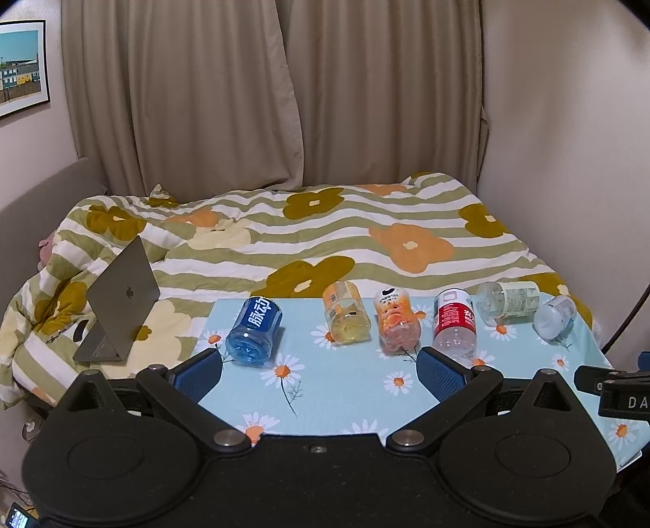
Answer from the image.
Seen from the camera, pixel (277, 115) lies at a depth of 1.20 metres.
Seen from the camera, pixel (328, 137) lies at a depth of 1.40 metres.
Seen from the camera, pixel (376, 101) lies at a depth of 1.29 metres.
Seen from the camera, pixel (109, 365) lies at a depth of 0.64 metres.
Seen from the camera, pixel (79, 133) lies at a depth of 1.16 metres.
